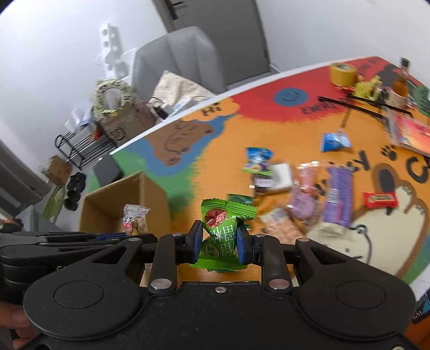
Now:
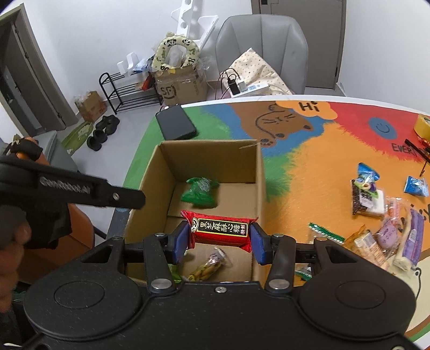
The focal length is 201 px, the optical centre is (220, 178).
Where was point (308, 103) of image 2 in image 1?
[211, 106]
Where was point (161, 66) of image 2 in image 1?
[103, 113]
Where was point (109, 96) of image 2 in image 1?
[69, 156]
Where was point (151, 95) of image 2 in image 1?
[105, 141]
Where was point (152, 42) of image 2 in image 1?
[89, 94]
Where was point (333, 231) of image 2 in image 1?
hidden
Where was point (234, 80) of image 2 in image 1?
[159, 106]
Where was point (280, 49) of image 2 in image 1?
[193, 60]
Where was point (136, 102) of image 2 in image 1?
[96, 152]
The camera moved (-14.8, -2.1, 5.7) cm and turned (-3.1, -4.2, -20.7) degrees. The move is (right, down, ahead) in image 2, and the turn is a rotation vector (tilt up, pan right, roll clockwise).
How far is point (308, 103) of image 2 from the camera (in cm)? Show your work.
Match in image 1: (211, 106)
Lens distortion: too large to triangulate
Depth by eye ≈ 48.8 cm
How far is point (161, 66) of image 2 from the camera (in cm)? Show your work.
Match in image 1: (103, 113)
Lens distortion: too large to triangulate
Depth by eye ≈ 149.3 cm
